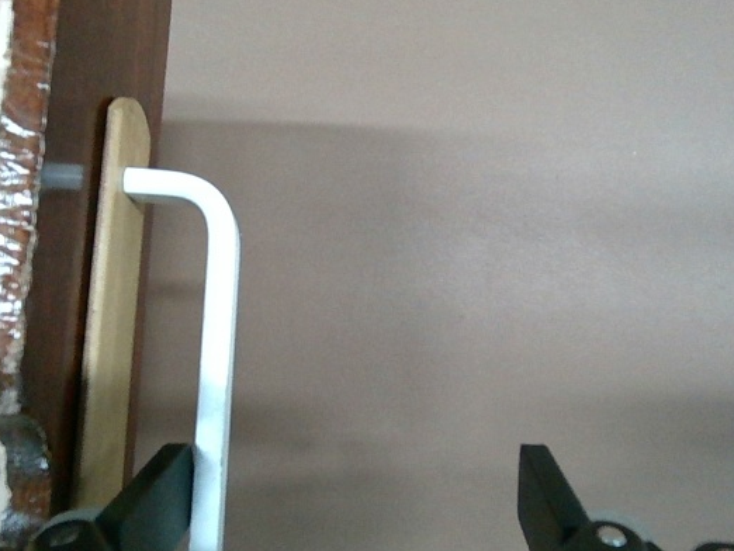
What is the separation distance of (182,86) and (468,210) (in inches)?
6.87

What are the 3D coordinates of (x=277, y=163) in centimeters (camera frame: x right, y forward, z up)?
(-4.9, 30.3, 6.2)

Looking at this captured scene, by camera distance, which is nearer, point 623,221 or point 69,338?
point 69,338

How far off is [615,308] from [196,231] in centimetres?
23.3

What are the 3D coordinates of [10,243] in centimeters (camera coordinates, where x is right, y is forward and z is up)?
(-7.5, 11.7, 0.7)

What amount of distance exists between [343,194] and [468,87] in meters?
0.10

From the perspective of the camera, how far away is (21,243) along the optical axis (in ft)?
0.39

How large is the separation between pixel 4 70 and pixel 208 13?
0.22 metres

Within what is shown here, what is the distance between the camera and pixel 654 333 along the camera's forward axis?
0.29m

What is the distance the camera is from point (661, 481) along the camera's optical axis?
284 mm

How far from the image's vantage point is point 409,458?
28.5cm

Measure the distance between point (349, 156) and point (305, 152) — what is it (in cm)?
2.4

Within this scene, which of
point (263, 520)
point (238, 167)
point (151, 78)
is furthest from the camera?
point (238, 167)

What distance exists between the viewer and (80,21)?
13.1 cm

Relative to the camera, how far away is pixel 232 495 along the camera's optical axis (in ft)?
0.93

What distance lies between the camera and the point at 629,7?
1.027 ft

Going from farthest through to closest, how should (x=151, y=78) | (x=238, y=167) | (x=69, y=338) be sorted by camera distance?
(x=238, y=167), (x=151, y=78), (x=69, y=338)

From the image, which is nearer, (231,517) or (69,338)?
(69,338)

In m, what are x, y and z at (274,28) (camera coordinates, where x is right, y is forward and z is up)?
(-0.052, 0.311, 0.141)

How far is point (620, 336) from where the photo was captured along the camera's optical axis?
0.959ft

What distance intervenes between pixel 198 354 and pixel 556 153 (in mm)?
225

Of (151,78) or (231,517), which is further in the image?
(231,517)

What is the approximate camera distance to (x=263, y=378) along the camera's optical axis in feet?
0.95
